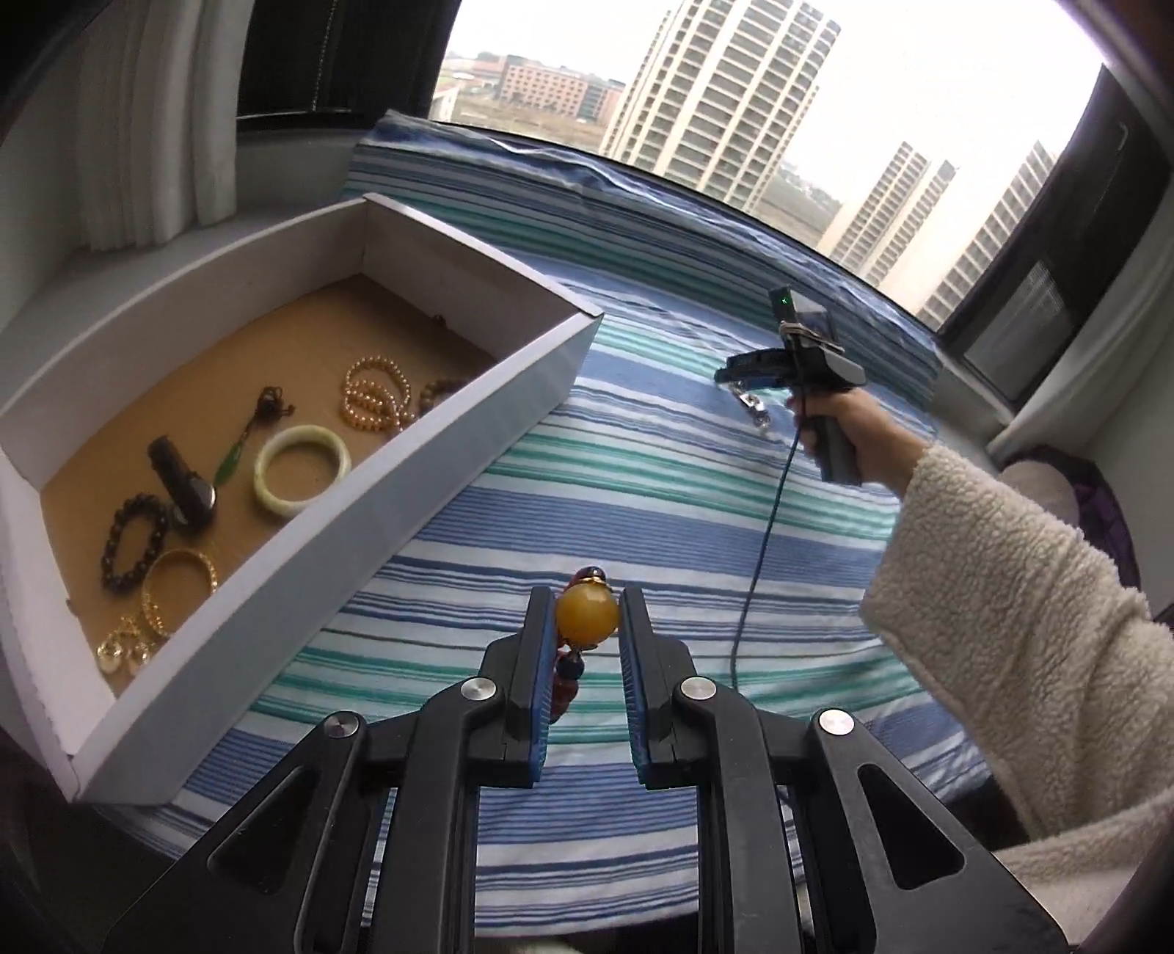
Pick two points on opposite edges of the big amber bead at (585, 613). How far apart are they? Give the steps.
Real size: about 1.7 cm
Edges: (571, 586), (601, 642)
Size in the image = sqrt((601 - 571)^2 + (642 - 586)^2) = 64 px
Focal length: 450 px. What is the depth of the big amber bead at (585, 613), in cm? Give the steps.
Depth = focal length * real size / size in the image = 450 * 1.7 / 64 = 12.0 cm
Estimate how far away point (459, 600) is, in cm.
28.8
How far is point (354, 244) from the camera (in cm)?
41.0
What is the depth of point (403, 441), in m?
0.227
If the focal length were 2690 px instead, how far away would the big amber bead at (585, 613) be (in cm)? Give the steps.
Depth = focal length * real size / size in the image = 2690 * 1.7 / 64 = 71.5 cm
